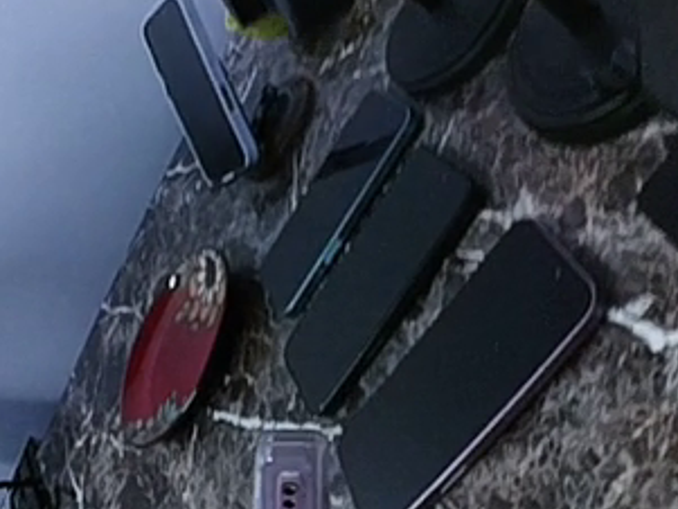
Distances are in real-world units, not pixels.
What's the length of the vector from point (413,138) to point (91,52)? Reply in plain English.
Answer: Point (413,138) and point (91,52) are 51.9 cm apart.
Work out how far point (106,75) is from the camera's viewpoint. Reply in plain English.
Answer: The distance between the lens and point (106,75) is 83.2 cm.
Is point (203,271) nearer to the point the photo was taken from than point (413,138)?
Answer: no
